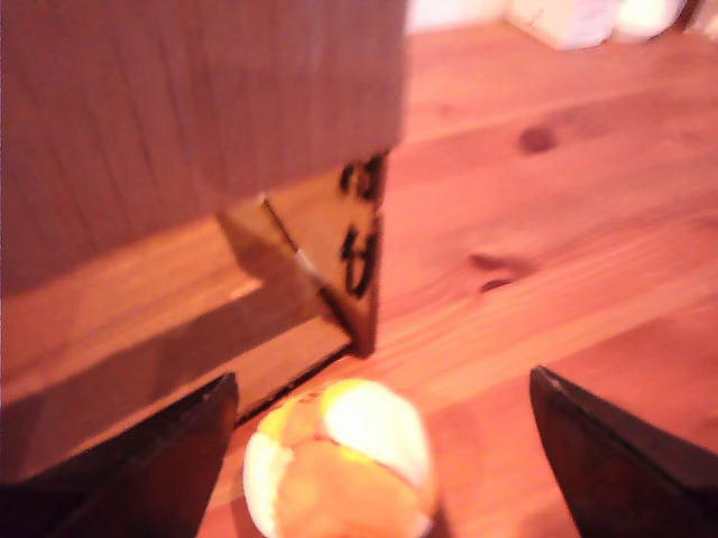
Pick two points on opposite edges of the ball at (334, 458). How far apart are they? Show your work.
Real size ≈ 5.7 cm
Opposite edges: (245, 458), (431, 458)
Apparent size = 431 - 245 = 186 px
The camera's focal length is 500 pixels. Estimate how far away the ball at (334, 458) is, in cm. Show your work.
Depth = focal length * real size / apparent size = 500 * 5.7 / 186 = 15.3 cm
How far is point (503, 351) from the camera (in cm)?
22.5
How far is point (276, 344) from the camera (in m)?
0.20
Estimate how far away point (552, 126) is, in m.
0.38
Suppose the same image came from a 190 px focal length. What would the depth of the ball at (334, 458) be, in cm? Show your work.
Depth = focal length * real size / apparent size = 190 * 5.7 / 186 = 5.8 cm
